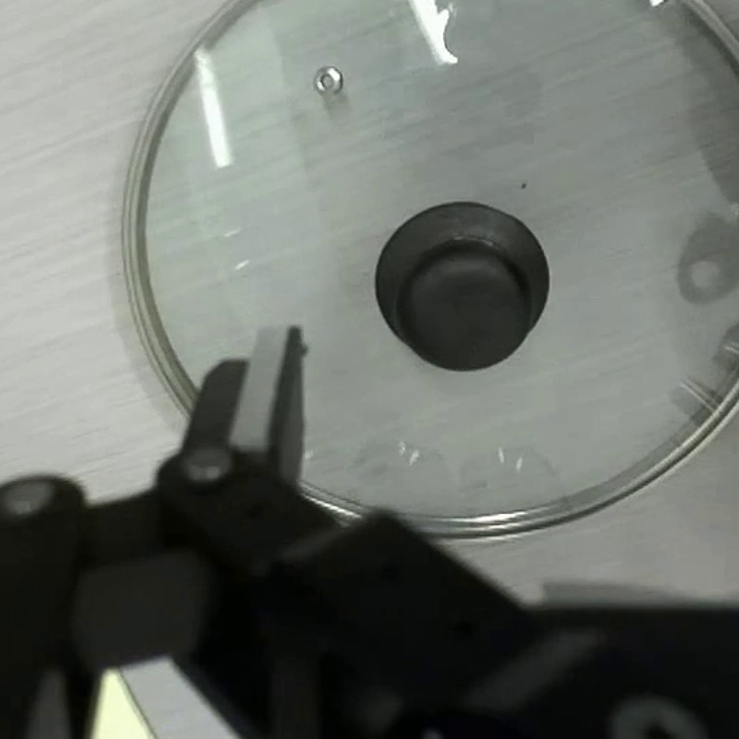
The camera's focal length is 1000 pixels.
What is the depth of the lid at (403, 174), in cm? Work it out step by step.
Physical size ~ 25.0 cm
Edges: (202, 33), (734, 405)
Size in pixels = sqrt((734 - 202)**2 + (405 - 33)**2) = 649 px
Depth = focal length * physical size / size in pixels = 1000 * 25.0 / 649 = 38.5 cm
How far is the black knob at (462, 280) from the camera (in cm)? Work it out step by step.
Physical size ~ 5.4 cm
Edges: (413, 349), (509, 215)
Size in pixels = sqrt((509 - 413)**2 + (349 - 215)**2) = 165 px
Depth = focal length * physical size / size in pixels = 1000 * 5.4 / 165 = 32.7 cm
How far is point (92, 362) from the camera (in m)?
0.409
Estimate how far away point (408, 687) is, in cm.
8.2
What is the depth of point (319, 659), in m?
0.095
